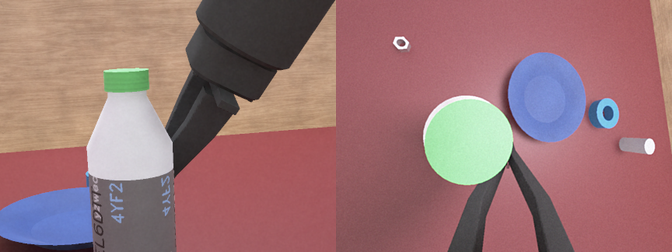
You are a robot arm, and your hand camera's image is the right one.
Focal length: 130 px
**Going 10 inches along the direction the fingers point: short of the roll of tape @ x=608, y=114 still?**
No

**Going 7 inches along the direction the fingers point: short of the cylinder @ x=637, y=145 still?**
No

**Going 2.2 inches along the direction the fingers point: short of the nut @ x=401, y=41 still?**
Yes

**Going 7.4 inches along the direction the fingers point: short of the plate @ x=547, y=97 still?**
No

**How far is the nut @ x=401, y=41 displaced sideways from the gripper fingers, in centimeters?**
left by 14.7

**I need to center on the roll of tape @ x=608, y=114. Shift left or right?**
right

